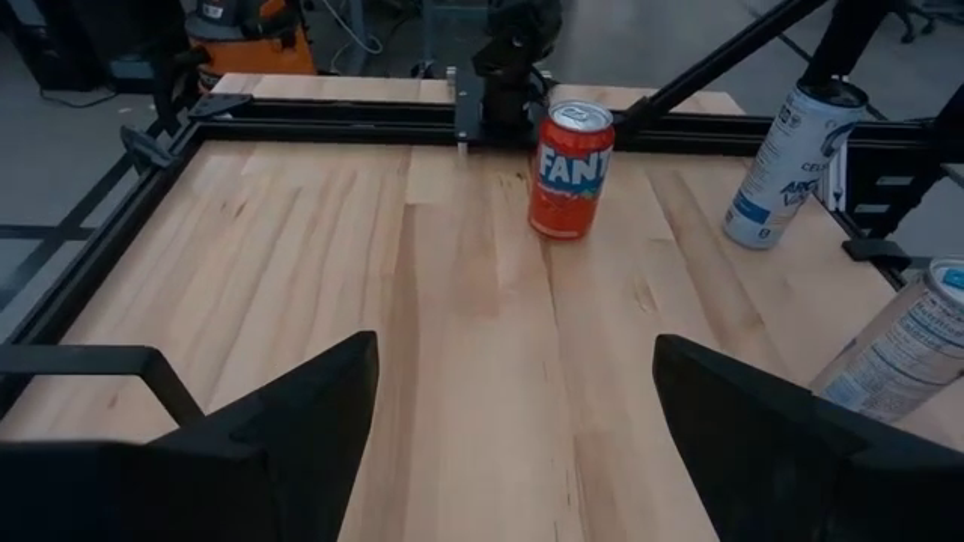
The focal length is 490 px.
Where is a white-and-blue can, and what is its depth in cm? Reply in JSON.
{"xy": [821, 112], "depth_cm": 38.8}
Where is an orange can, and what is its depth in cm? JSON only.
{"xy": [577, 133], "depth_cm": 40.1}
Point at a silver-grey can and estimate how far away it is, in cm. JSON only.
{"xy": [898, 363], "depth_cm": 30.1}
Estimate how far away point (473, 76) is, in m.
0.69
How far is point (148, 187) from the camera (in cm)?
48.9
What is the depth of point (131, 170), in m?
1.98
